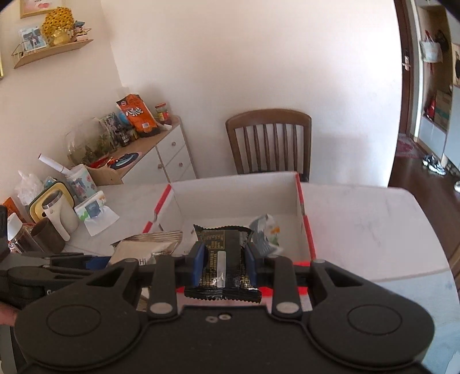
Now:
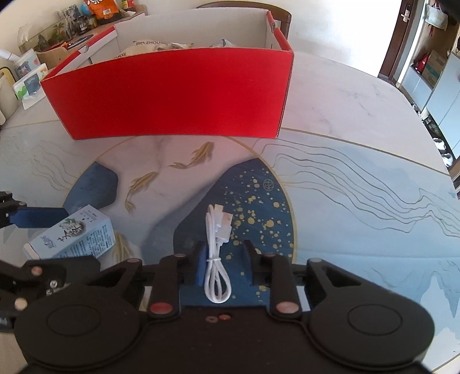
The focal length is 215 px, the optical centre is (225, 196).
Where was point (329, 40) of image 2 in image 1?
[347, 132]
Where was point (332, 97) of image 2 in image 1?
[350, 236]
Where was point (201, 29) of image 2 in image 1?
[244, 192]
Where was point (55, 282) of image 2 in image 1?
on the gripper
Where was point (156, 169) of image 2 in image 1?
hidden
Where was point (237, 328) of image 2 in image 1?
on the gripper
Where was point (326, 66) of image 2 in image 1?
[346, 196]
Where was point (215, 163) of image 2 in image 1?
hidden
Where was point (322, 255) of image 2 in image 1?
hidden
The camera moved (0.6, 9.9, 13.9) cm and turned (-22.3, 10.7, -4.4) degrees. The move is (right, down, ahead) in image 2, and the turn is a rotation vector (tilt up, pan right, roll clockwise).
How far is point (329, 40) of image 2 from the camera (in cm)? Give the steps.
Match in image 1: (347, 132)
Lens distortion: too large to triangulate
Depth ≈ 77.0 cm
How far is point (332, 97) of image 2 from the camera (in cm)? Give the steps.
Match in image 1: (350, 236)
Lens distortion: too large to triangulate
Depth ≈ 28.6 cm
